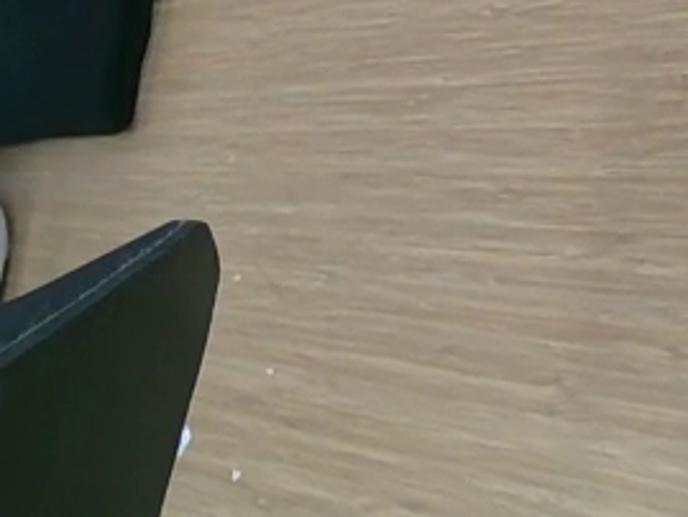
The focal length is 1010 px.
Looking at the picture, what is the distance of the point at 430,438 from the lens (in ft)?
1.49

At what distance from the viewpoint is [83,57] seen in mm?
662

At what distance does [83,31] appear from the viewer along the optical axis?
66.4 centimetres

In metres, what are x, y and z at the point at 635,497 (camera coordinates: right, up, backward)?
(0.111, -0.091, -0.381)

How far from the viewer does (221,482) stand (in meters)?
0.54

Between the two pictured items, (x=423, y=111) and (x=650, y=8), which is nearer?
(x=650, y=8)

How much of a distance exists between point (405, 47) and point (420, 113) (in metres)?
0.04

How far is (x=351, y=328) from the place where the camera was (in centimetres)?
50.0

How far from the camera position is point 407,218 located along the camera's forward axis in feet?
1.60

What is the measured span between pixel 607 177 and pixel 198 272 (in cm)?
29.7

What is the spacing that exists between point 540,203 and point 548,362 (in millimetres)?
69

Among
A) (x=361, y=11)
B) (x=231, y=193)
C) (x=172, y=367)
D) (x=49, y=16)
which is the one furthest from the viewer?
(x=49, y=16)

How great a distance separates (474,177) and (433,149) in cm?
3.1

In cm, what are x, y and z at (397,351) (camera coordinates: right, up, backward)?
(2.6, -4.3, -47.7)

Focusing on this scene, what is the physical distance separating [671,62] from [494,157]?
9.5cm

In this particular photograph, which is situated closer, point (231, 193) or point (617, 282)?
point (617, 282)

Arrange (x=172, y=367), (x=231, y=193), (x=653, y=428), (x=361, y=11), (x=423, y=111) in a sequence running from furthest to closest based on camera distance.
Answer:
(x=231, y=193), (x=361, y=11), (x=423, y=111), (x=653, y=428), (x=172, y=367)

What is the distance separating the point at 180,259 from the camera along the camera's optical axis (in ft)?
0.46

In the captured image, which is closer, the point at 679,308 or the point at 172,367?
the point at 172,367

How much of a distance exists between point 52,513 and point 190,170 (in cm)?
51.4

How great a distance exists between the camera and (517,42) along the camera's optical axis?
459 millimetres

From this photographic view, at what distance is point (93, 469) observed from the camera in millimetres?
117

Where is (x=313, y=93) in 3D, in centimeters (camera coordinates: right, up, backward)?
(-1.6, 9.0, -55.2)
